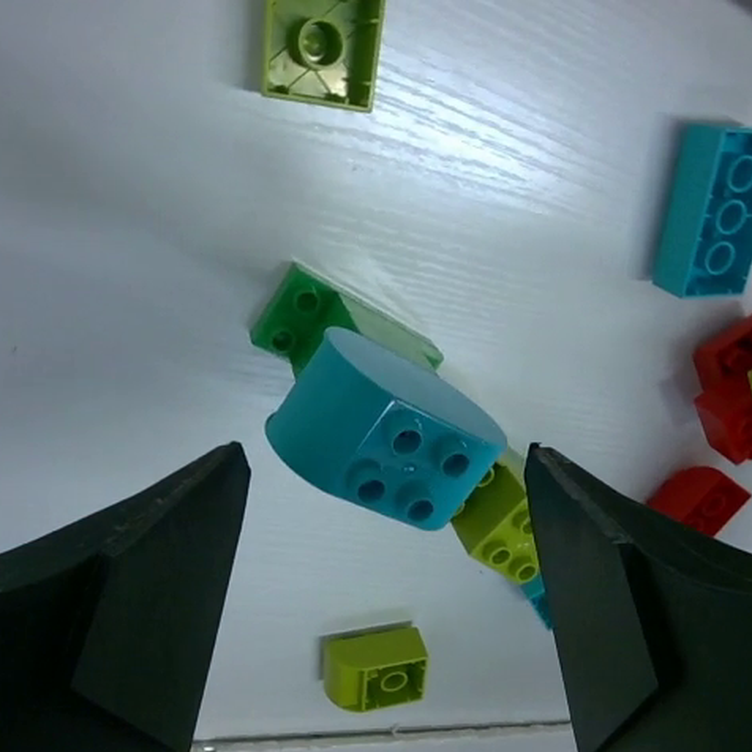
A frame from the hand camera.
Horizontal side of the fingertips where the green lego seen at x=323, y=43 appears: left
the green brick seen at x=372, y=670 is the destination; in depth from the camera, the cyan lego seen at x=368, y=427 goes farther
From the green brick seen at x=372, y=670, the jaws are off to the right as seen in the photo.
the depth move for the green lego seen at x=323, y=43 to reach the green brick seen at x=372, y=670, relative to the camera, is farther
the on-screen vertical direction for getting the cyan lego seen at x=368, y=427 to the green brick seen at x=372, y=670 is down
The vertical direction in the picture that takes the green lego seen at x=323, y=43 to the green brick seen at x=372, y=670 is down.
